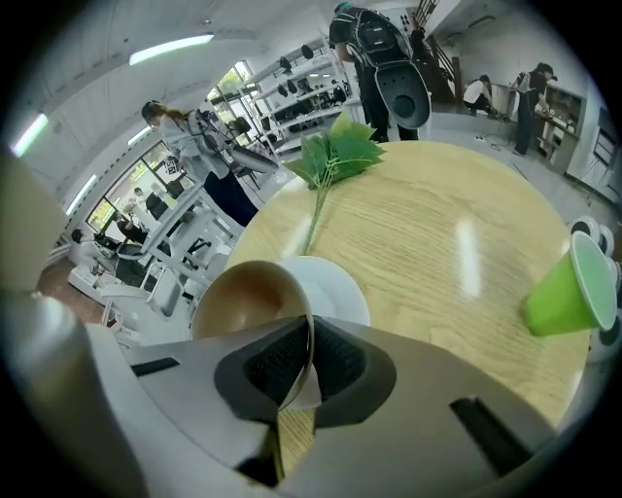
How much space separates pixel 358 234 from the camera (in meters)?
0.177

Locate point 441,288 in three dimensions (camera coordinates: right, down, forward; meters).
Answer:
(0.121, 0.039, 0.106)

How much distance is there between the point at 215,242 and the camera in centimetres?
183.7

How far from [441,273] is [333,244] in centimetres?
12.3

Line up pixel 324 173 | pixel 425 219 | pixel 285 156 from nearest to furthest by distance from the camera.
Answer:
pixel 425 219, pixel 324 173, pixel 285 156

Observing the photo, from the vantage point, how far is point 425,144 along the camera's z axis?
24.8 centimetres

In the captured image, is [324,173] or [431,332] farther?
[324,173]

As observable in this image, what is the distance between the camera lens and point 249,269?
132mm

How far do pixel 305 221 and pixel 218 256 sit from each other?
1.798 m

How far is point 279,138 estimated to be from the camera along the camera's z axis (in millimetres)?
3225

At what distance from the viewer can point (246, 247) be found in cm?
25.0

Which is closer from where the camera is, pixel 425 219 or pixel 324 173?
pixel 425 219

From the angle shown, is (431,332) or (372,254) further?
(372,254)

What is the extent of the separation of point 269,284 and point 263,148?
276.3cm

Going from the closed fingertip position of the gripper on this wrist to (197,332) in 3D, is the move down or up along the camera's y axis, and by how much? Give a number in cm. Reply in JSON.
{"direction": "down", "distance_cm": 3.8}

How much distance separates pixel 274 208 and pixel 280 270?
0.205 meters

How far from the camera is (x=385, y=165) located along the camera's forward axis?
245 mm

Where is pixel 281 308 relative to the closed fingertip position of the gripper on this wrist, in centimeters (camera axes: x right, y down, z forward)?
(-2.2, 0.9, 2.9)

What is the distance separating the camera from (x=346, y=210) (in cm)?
21.0

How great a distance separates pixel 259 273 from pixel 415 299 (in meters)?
0.146

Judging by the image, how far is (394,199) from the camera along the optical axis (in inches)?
7.40

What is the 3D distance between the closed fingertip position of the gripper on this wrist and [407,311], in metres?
0.092

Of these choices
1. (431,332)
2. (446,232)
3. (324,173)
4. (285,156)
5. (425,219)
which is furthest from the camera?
(285,156)

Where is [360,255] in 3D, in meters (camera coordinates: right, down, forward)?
(0.056, 0.011, 0.160)

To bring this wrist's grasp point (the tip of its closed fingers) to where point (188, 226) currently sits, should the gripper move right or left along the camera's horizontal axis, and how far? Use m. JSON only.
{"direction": "left", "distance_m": 0.997}

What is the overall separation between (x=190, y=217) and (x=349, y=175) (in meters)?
1.430

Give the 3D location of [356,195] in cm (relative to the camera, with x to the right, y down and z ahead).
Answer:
(7.3, -8.2, 22.4)
